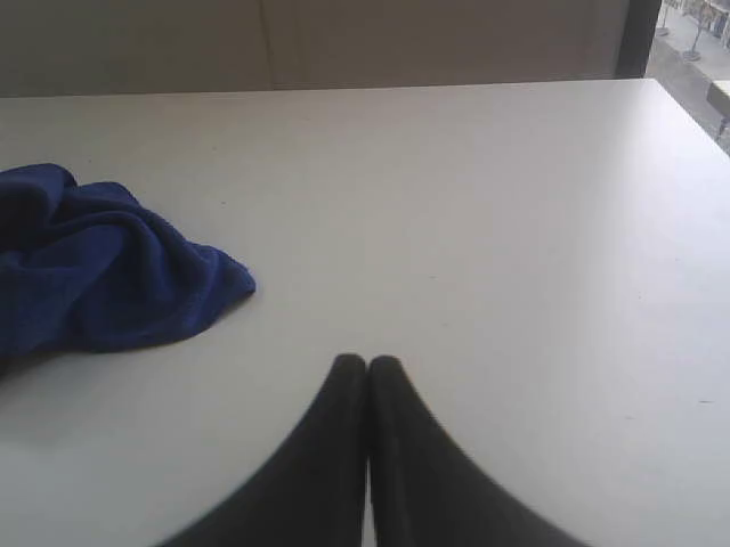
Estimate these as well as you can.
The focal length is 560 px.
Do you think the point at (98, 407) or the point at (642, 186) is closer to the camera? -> The point at (98, 407).
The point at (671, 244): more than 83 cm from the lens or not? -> No.
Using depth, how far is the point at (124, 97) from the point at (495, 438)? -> ~63.5 cm.
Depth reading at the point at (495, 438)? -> ~28.4 cm.
